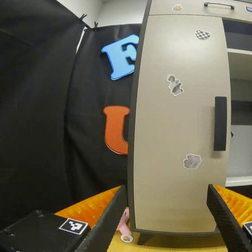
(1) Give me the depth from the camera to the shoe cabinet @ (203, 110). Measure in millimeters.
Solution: approximately 344 millimeters
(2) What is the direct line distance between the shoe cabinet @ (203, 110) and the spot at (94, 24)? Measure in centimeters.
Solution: approximately 112.0 centimeters
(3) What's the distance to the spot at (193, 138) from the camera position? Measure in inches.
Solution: approximately 13.8 inches
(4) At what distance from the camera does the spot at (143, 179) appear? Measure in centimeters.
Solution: approximately 38.9 centimeters
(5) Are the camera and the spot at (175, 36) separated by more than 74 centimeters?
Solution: nope
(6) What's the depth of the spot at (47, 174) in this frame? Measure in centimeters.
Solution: approximately 76.3 centimeters
